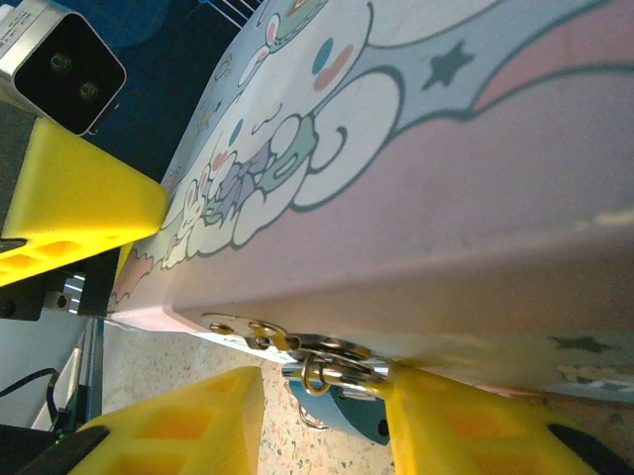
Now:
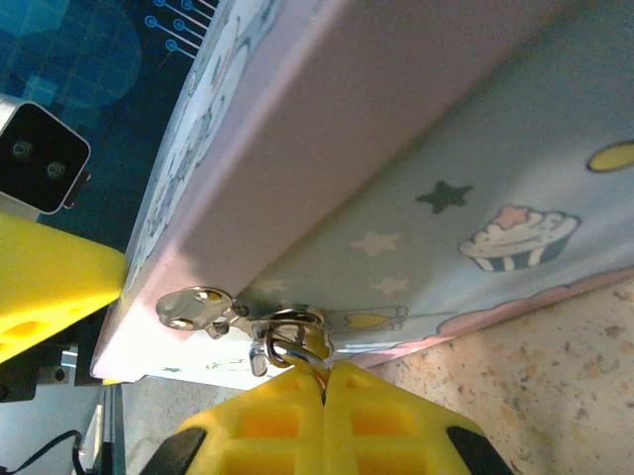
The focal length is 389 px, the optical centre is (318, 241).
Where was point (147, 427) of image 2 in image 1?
[129, 376]
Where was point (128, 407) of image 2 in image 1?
[109, 354]
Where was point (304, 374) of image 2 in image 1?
moved
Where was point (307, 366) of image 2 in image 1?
moved
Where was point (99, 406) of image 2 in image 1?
[77, 349]
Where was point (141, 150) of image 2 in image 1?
[155, 100]
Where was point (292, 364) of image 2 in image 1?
moved
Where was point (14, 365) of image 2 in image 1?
[22, 292]
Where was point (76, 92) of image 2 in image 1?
[97, 28]
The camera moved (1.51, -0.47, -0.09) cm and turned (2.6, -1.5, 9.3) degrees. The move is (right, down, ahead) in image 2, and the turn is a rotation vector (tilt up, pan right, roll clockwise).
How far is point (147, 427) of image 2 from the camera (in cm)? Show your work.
Same point in image 1: (129, 376)
Lens distortion: small
With the camera's turn undone = (129, 376) rotated by (-2.6, 1.5, -9.3) degrees = (164, 423)
Parallax in x = 164 - 147 = 17 px
Pixels from centre = 164 - 318 = -154 px
Depth = (focal length × move right - pixels from centre × move ahead) / parallax = (389 × 1.51 - (-154) × (-0.09)) / 17 = (587.39 - 13.86) / 17 = 573.53 / 17 = 33.7 cm
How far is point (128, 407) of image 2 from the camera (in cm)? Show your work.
Same point in image 1: (109, 354)
Lens distortion: small
With the camera's turn undone = (109, 354) rotated by (-2.6, 1.5, -9.3) degrees = (141, 404)
Parallax in x = 141 - 128 = 13 px
Pixels from centre = 141 - 318 = -177 px
Depth = (focal length × move right - pixels from centre × move ahead) / parallax = (389 × 1.51 - (-177) × (-0.09)) / 13 = (587.39 - 15.93) / 13 = 571.46 / 13 = 44.0 cm
